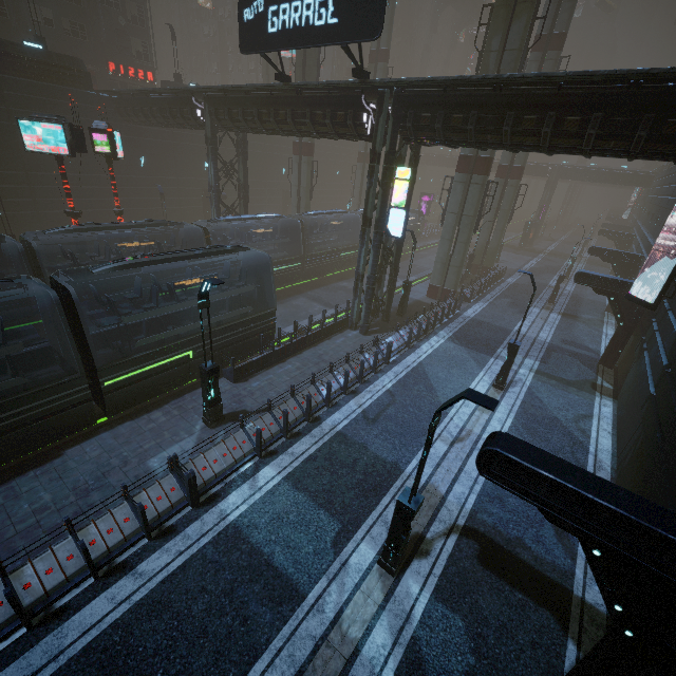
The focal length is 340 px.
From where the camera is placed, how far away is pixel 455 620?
25.4ft

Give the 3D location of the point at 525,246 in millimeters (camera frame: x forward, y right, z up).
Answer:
(53312, 29572, 14411)

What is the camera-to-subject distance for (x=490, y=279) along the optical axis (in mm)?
30125

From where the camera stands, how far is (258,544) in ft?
28.9

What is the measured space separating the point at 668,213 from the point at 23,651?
39.7 metres

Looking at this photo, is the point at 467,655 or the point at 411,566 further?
the point at 411,566

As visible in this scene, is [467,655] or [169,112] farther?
[169,112]

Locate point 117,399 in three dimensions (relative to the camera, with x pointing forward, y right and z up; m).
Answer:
(12.11, -7.89, -2.21)

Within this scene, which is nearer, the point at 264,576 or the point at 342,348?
the point at 264,576

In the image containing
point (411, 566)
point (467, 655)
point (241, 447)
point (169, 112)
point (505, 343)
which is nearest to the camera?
point (467, 655)

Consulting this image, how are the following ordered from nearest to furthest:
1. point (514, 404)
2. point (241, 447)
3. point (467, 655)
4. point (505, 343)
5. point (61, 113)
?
point (467, 655), point (241, 447), point (514, 404), point (505, 343), point (61, 113)

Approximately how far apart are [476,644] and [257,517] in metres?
5.93

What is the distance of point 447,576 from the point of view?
8570 mm

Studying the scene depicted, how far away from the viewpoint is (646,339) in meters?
15.1

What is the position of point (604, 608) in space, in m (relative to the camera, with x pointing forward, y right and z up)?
(8.26, 6.52, -6.62)

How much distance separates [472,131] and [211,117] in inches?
690

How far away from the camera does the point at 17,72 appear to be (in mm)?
23812

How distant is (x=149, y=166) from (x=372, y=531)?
3669 centimetres

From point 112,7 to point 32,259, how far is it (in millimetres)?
35578

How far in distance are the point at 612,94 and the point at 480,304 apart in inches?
693

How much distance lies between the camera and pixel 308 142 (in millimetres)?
29562

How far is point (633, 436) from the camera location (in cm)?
1219

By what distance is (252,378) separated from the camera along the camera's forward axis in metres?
15.2
